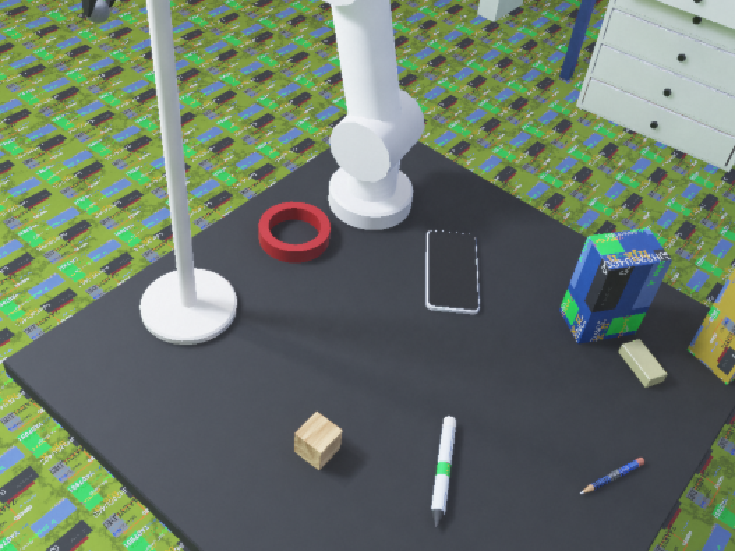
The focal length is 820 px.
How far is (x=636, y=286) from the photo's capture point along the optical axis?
1.06 meters

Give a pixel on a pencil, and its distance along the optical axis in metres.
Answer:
(614, 474), 0.983 metres

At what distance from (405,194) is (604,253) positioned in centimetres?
33.6

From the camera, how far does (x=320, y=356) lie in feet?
3.52

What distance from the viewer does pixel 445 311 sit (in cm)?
114.1

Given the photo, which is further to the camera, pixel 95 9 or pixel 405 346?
pixel 95 9

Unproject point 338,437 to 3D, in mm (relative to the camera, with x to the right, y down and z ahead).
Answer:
(-34, 186, 958)

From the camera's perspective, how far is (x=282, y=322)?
1.10 metres

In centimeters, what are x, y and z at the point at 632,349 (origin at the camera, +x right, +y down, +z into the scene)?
(35.4, 9.9, 110.2)

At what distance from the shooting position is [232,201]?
98.41 inches

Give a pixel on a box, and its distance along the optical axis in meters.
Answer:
(614, 285), 1.042 meters

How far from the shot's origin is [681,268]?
246.9 cm

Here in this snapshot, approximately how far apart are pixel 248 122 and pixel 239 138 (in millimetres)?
96

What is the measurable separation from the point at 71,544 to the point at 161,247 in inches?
34.34

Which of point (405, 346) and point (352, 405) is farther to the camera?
point (405, 346)

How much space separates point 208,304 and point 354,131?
0.31 meters

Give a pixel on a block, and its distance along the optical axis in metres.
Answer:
(642, 363), 1.087 metres

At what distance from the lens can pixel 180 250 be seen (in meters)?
1.01

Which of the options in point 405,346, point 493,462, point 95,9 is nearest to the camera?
point 493,462

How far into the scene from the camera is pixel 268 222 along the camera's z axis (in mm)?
1198
